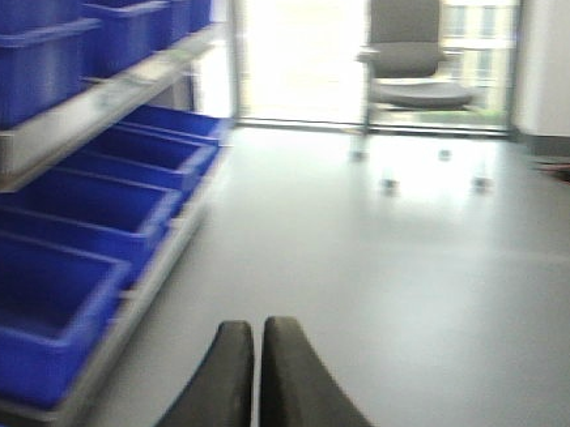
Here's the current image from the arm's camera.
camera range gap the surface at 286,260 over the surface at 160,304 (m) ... 0.32
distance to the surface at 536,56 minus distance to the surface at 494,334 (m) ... 1.68
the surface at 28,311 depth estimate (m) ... 1.47
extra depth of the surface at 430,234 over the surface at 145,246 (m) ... 0.98
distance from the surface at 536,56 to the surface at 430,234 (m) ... 1.57
